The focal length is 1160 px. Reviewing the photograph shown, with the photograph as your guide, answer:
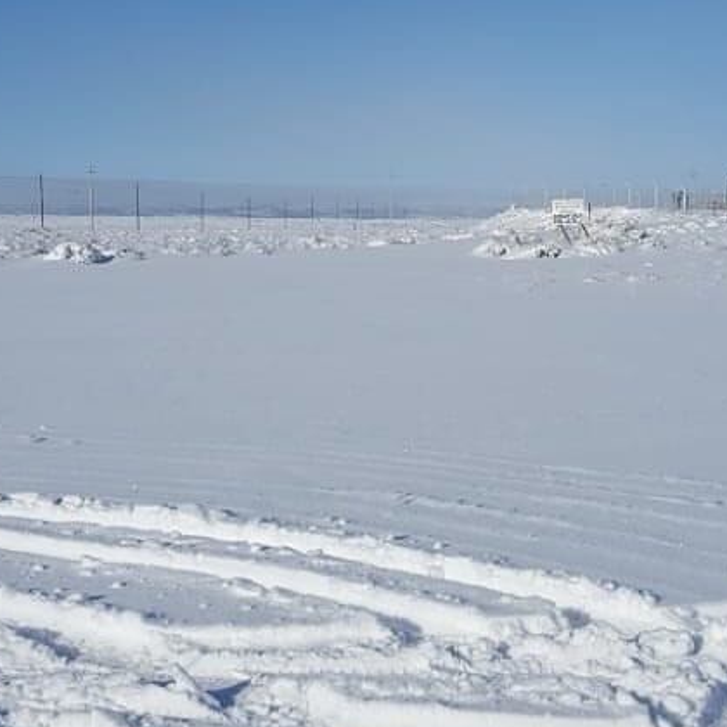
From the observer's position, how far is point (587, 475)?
786cm

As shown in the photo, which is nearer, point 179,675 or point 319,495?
point 179,675

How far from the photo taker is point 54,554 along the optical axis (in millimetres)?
6308

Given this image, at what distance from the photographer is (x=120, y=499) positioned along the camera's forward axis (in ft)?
24.0

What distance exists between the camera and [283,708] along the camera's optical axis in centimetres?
440

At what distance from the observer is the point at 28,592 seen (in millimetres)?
5622

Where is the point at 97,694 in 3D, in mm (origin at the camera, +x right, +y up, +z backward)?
(-997, -1247, -4503)

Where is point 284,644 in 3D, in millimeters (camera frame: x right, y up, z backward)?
(-332, -1196, -5034)

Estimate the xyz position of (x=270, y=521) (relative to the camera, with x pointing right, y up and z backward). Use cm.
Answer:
(-52, -90, -672)

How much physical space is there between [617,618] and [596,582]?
1.25 ft

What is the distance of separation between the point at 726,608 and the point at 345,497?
2.75 metres

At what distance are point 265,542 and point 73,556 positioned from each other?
3.30ft

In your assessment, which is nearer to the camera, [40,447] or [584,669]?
[584,669]

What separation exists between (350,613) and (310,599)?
295 mm

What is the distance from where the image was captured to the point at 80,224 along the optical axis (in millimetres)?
67970

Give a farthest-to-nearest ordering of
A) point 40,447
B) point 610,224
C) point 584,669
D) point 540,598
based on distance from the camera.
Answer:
1. point 610,224
2. point 40,447
3. point 540,598
4. point 584,669

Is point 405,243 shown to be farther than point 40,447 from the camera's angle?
Yes

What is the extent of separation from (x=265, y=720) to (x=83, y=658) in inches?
39.1

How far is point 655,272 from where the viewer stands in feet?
87.5

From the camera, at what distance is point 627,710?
4.23 meters

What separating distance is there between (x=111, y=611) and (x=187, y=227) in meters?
61.1

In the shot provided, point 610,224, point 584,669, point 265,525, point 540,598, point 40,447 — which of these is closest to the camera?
point 584,669

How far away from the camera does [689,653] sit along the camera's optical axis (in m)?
4.76
